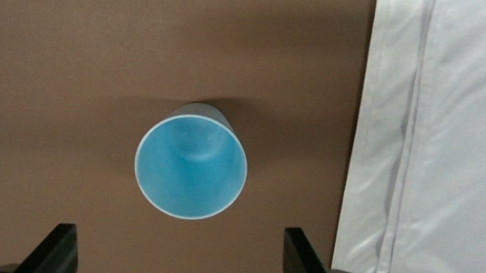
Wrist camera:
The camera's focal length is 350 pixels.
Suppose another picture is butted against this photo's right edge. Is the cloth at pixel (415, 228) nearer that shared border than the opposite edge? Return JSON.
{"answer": "yes"}

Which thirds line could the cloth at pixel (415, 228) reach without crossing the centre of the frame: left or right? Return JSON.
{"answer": "right"}

